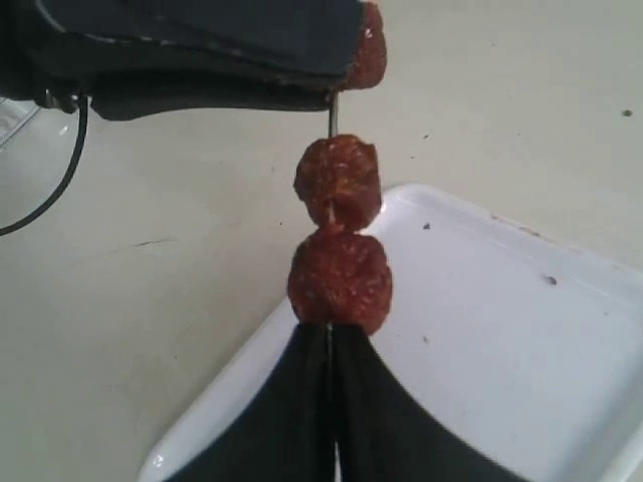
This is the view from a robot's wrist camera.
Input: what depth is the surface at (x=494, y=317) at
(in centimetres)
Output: 24.4cm
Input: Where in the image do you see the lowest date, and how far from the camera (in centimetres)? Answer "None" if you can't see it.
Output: (x=341, y=280), 10.9cm
